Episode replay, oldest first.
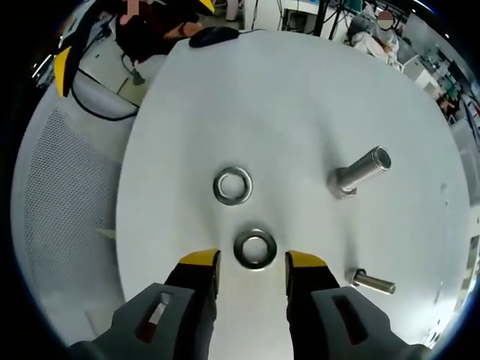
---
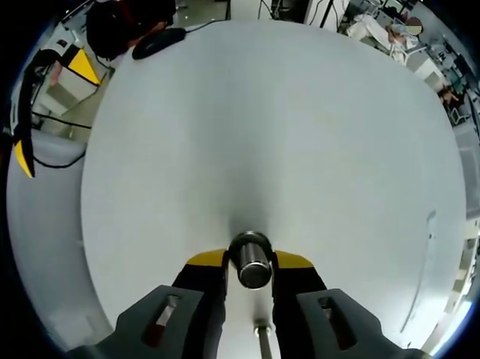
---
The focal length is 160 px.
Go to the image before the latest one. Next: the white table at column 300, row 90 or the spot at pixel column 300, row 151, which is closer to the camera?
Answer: the spot at pixel column 300, row 151
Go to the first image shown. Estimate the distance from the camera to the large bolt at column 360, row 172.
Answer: 9.6 centimetres
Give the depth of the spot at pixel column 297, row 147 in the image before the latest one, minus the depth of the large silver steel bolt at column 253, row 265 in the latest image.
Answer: 7.6 centimetres
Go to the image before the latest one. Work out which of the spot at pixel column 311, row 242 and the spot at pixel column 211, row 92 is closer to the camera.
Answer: the spot at pixel column 311, row 242
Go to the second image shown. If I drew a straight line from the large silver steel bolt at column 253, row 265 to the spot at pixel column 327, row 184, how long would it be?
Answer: 11.7 centimetres
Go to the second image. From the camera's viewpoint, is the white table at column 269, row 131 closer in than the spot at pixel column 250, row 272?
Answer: no
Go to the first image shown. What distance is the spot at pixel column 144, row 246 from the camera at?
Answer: 12.4 centimetres
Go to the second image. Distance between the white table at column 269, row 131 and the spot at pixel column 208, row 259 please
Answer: 13.1 centimetres
